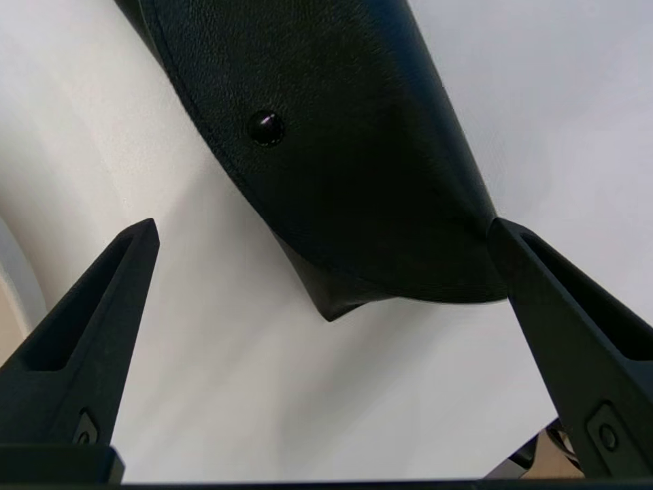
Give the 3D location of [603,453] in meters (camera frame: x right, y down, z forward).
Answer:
(0.049, 0.037, 0.081)

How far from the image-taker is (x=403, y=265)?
132mm

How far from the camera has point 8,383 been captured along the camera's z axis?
66 mm

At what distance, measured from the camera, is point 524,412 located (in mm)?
218

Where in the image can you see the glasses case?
[345,150]

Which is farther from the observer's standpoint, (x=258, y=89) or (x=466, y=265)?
(x=466, y=265)

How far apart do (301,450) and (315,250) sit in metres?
0.13

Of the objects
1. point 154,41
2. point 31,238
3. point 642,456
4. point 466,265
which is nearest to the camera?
point 642,456

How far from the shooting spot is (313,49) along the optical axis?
104 millimetres

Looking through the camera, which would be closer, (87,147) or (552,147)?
(87,147)

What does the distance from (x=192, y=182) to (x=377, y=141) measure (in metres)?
0.07

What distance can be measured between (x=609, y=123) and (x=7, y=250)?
21.3cm

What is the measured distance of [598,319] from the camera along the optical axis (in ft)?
0.30

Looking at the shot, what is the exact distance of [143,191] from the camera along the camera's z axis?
15.4 cm

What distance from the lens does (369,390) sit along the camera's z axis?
202mm

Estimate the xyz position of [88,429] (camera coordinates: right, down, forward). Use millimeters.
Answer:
(-42, 32, 73)

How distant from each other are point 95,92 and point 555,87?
0.514 ft

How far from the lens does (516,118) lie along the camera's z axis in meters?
0.16
